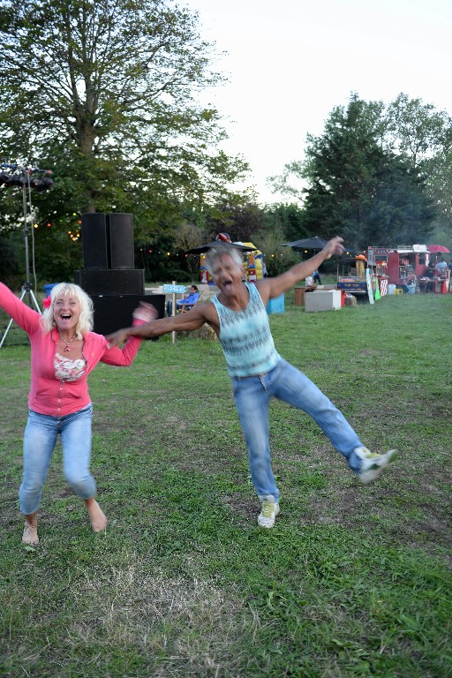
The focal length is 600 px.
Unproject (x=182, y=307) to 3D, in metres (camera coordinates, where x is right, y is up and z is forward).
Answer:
(-1.14, 0.82, 15.51)

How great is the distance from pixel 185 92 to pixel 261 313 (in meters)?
17.5

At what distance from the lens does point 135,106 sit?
60.2 feet

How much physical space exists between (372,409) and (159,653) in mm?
4458

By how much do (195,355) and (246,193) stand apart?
11.0 meters

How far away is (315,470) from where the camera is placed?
4.54m

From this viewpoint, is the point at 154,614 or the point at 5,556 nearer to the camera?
the point at 154,614

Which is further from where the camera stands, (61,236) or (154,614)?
(61,236)

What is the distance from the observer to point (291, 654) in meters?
2.39

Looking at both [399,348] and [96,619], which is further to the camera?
[399,348]

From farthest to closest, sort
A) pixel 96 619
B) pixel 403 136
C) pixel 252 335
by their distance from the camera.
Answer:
1. pixel 403 136
2. pixel 252 335
3. pixel 96 619

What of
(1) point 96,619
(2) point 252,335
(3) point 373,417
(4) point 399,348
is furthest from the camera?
(4) point 399,348

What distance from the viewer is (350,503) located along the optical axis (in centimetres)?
389

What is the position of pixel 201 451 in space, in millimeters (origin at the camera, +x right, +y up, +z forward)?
(-211, -977, 5168)

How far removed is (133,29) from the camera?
1792 centimetres

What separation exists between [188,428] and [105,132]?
14256mm

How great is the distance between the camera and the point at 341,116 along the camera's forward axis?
43.3 metres

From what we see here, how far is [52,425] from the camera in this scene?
3.33 m

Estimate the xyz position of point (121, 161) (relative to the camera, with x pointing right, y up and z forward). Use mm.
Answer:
(-3159, 5372, 17984)

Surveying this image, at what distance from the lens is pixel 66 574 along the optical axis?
3.10 meters

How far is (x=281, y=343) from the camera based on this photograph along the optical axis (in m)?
11.9

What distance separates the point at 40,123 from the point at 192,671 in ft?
59.4

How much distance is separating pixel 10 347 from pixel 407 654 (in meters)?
11.3
